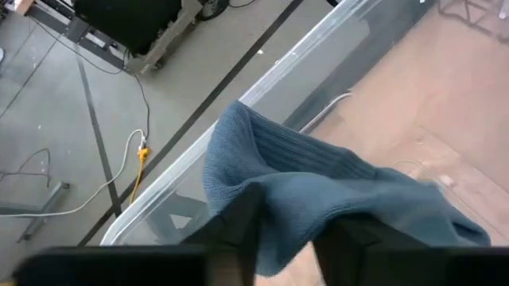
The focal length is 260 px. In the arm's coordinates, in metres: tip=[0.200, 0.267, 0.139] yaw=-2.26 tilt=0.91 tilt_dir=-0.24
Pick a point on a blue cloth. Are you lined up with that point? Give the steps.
Blue cloth: at (319, 191)
Spot straight below the gripper: (280, 190)
Offset right in the image ≈ 0.022 m
Offset up in the image ≈ -0.008 m
Image right, in the arm's axes = (cos(yaw), sin(yaw)) = (cos(-2.26), sin(-2.26)) = (-0.636, -0.772)
Image up, in the arm's axes = (-sin(yaw), cos(yaw)) = (0.772, -0.636)
Move = offset right × image right + offset up × image up = 0.022 × (-0.636, -0.772) + (-0.008) × (0.772, -0.636) = (-0.020, -0.012) m
Goal = tip + move = (0.200, 0.267) + (-0.020, -0.012) = (0.180, 0.255) m
Distance to move = √((-0.020)² + (-0.012)²) = 0.023 m
Lined up (within 0.02 m)? 0.023 ≥ 0.02, so no
